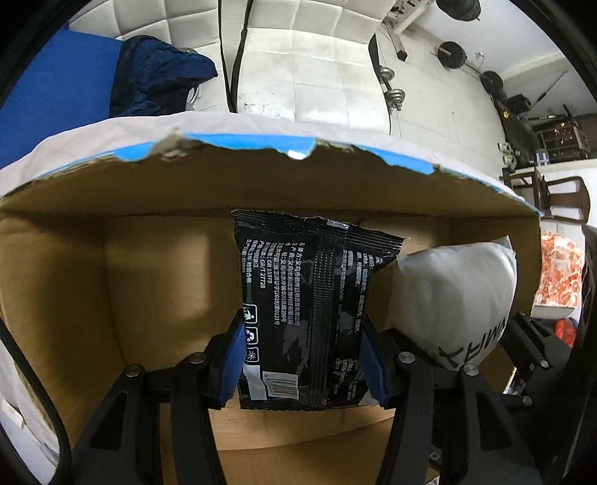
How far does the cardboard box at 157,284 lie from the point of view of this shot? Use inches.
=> Approximately 5.5 inches
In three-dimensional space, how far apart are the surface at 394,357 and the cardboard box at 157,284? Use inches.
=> Approximately 6.0 inches
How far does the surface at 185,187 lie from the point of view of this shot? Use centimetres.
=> Approximately 7.6 centimetres
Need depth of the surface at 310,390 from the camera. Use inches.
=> Approximately 4.4 inches
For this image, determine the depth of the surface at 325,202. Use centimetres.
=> Approximately 13.1 centimetres
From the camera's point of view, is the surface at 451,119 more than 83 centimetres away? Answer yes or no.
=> Yes
